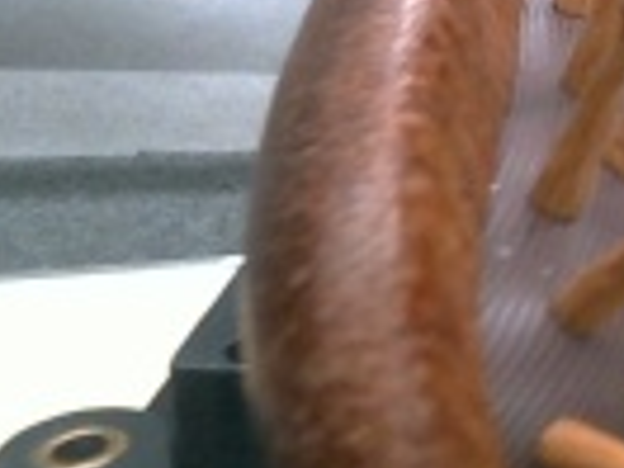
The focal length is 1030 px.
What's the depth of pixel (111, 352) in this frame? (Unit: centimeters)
Depth: 33.8 cm.
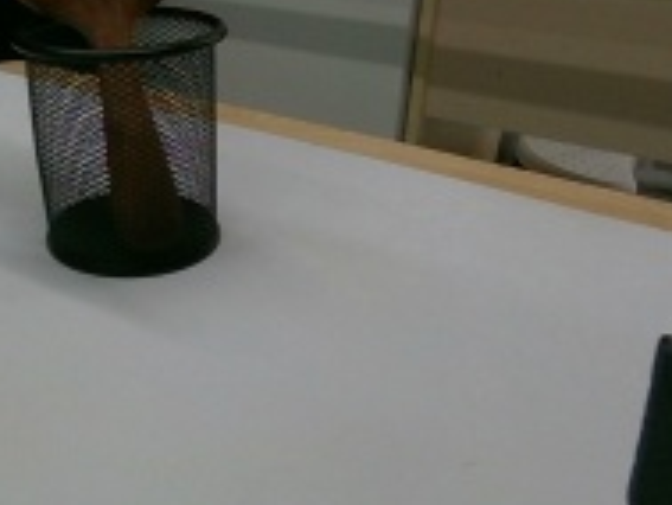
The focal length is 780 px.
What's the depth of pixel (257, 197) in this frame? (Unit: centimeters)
Depth: 42.1 cm.
